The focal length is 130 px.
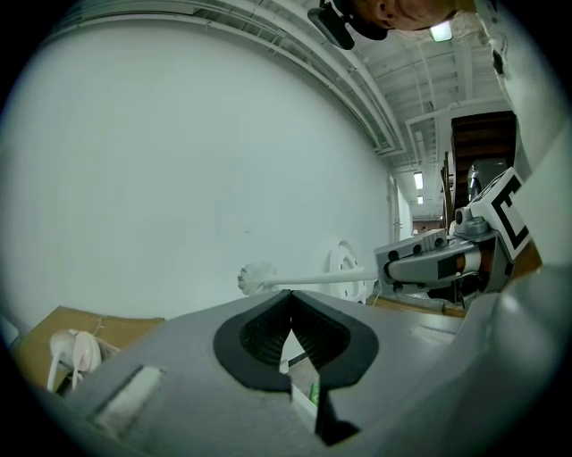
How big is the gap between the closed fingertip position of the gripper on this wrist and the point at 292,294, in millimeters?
12

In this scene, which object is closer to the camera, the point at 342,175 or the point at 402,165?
the point at 342,175

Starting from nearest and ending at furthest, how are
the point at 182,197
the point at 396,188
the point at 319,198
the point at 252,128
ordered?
the point at 182,197
the point at 252,128
the point at 319,198
the point at 396,188

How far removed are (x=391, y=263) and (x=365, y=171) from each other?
5.943ft

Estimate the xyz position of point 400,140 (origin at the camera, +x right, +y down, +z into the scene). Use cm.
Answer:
(174.0, -131.5, 149.7)

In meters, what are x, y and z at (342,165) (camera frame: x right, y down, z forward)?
(0.530, -0.581, 1.180)

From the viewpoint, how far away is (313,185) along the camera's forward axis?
91.4 centimetres

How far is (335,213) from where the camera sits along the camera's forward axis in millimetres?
1063

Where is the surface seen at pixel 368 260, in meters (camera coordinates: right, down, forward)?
(1.014, 0.432, 1.512)

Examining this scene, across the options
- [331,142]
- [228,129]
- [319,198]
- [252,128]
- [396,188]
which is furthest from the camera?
[396,188]

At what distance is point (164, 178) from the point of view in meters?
0.41

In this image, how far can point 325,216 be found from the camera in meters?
0.98

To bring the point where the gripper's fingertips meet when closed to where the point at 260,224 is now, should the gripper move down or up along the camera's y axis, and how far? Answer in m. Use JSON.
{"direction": "up", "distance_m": 0.060}

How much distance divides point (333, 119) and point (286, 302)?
166.0 cm

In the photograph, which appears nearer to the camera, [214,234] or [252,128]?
[214,234]

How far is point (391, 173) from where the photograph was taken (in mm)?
2506

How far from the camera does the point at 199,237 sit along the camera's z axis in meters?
0.50

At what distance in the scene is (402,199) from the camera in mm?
3152

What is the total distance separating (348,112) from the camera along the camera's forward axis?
1348 millimetres

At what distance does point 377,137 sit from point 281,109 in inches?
72.91

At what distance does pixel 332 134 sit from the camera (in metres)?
1.12

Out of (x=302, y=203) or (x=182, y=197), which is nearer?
(x=182, y=197)

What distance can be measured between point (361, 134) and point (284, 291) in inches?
90.35

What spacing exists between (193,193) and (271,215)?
1.267 ft

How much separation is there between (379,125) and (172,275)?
8.072 feet

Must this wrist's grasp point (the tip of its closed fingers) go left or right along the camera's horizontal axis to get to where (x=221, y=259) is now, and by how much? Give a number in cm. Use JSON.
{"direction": "left", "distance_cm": 30.1}

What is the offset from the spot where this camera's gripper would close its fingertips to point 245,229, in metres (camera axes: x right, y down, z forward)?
(-0.208, -0.034, 0.513)
